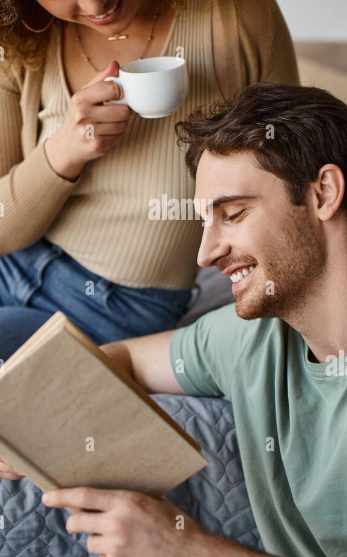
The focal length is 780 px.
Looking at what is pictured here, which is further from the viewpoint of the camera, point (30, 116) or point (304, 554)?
point (30, 116)

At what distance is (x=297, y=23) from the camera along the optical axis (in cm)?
326

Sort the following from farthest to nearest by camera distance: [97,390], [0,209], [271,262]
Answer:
[0,209]
[271,262]
[97,390]

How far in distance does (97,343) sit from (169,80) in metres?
0.52

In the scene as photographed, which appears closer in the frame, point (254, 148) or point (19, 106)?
point (254, 148)

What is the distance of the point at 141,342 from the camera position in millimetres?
1273

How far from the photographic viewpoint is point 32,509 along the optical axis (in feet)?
3.80

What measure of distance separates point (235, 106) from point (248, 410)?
44 cm

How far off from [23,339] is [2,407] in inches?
22.1

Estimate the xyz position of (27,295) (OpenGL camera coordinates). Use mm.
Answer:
(-268, -32, -1450)

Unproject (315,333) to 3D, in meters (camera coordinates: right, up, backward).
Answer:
(0.19, -0.07, -1.05)

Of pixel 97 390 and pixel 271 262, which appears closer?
pixel 97 390

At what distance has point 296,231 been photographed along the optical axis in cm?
102

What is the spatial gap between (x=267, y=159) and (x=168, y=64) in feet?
0.92

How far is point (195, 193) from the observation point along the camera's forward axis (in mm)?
1197

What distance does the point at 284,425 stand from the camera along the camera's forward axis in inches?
43.0

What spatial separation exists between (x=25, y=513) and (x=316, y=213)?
1.97 feet

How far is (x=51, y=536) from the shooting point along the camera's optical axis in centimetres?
117

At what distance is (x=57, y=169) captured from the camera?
1.27 meters

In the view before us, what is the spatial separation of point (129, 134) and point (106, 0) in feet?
0.77

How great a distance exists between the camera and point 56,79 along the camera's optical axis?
4.38ft

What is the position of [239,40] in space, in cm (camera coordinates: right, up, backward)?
(11, 40, -129)

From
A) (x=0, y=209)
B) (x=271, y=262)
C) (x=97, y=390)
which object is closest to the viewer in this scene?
(x=97, y=390)
